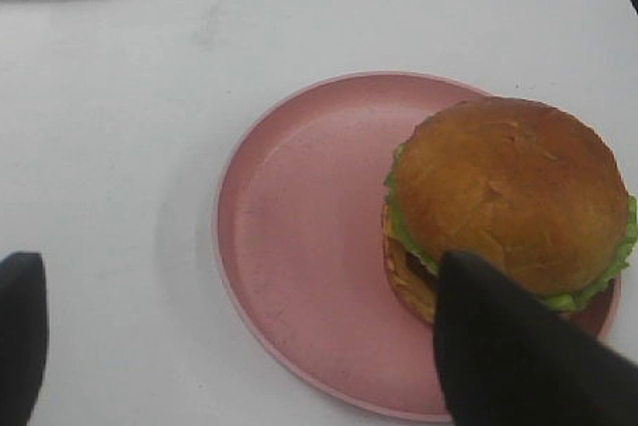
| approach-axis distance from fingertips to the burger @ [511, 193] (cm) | 15.3 |
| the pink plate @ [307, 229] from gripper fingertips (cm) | 28.1 |
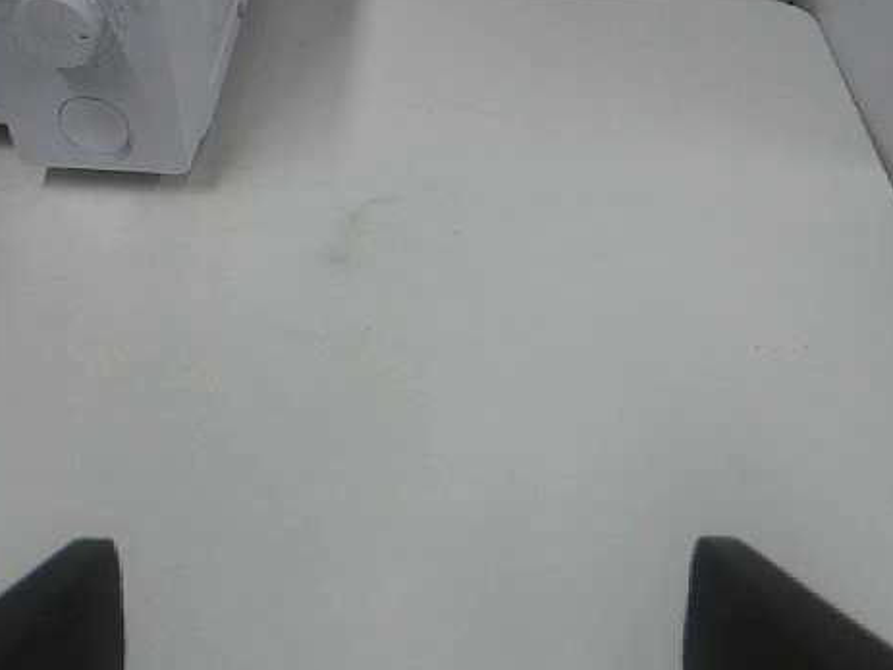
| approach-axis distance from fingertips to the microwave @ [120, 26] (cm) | 38.3 |
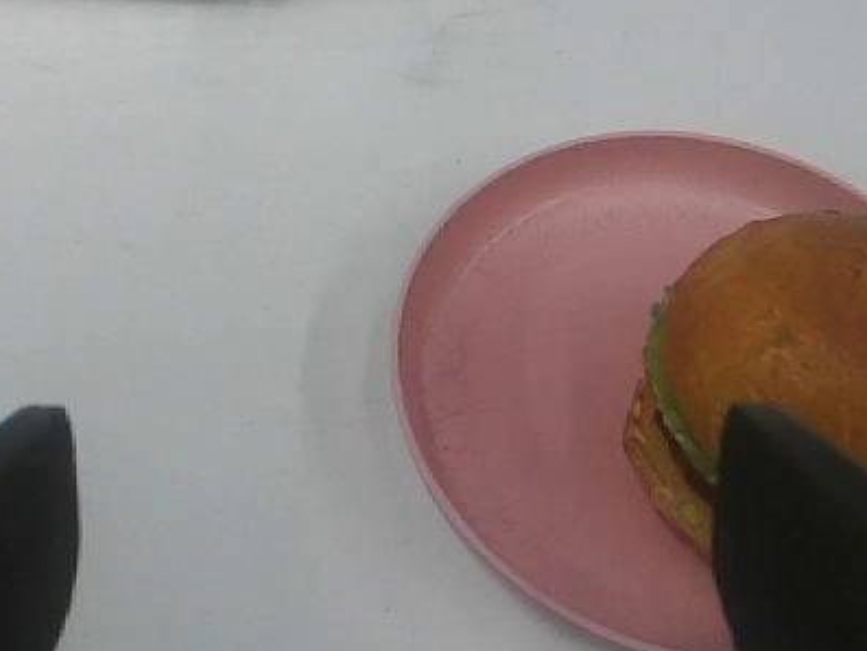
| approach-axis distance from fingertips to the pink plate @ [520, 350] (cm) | 25.7 |
